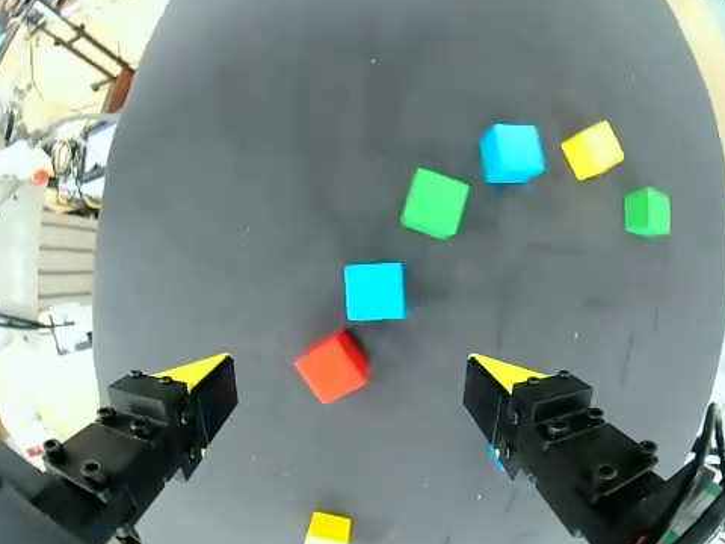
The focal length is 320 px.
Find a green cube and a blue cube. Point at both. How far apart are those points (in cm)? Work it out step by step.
Green cube: at (434, 203), depth: about 16.5 cm
Blue cube: at (376, 290), depth: about 16.5 cm
Difference across the image: about 5.5 cm
Depth difference = 16.5 - 16.5 = 0.0 cm
Total distance = sqrt(difference across the image^2 + depth difference^2) = sqrt(5.5^2 + 0.0^2) = 5.5 cm
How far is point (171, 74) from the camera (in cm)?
21.4
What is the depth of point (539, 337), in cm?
18.6
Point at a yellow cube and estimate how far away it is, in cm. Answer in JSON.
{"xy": [592, 150], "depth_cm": 16.3}
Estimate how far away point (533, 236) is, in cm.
19.0
